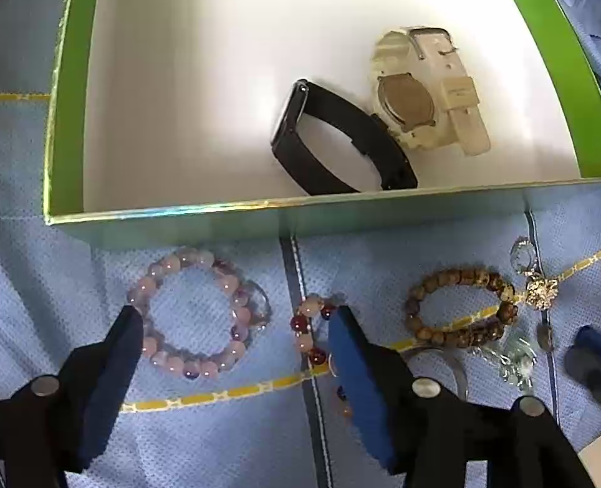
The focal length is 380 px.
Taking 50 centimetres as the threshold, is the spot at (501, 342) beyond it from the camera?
no
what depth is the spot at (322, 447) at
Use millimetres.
Somewhere near 167 millimetres.
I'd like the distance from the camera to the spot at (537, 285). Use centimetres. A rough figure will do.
Its depth is about 21 centimetres.
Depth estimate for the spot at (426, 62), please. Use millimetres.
It's 151 millimetres away.
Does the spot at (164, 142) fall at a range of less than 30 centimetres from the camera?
yes
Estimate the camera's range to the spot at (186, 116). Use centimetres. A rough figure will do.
About 17 centimetres.
